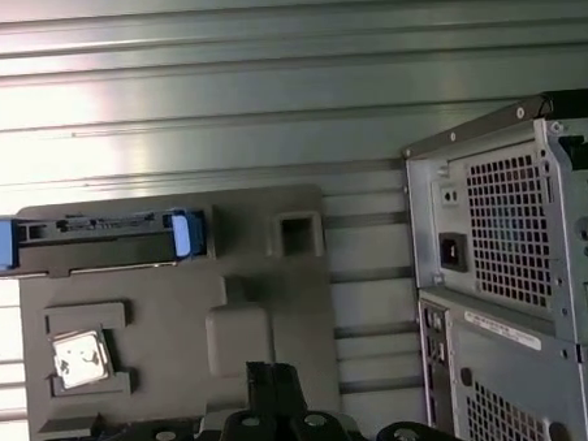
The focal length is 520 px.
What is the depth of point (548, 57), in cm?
38.6
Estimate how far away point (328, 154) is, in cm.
37.7
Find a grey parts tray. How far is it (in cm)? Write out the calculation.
Location: (181, 327)
Edge pixels: (24, 338), (333, 311)
Apparent span = sqrt((333 - 24)^2 + (338 - 311)^2) = 310 px
Physical span ≈ 21.7 cm
Distance from the camera = focal length * physical span / apparent span = 520 * 21.7 / 310 = 36.4 cm
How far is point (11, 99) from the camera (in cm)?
37.3
